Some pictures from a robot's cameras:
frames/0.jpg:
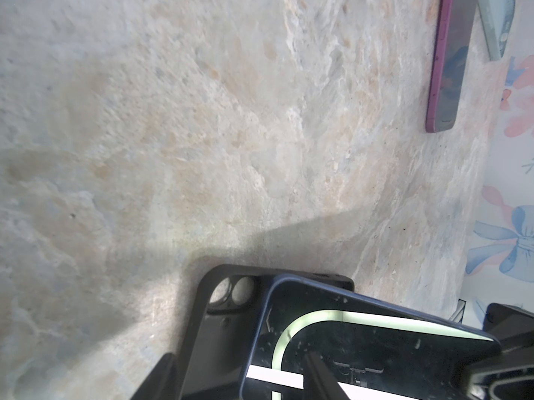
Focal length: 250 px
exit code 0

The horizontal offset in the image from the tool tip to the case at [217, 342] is one centimetre left.
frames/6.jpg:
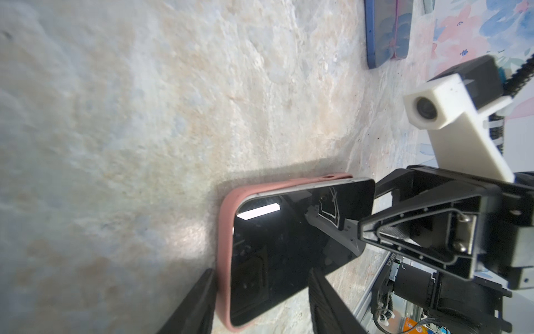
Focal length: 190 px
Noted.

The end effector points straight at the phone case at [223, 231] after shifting two centimetres left and two centimetres up.
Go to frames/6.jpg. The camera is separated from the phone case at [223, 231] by nine centimetres.
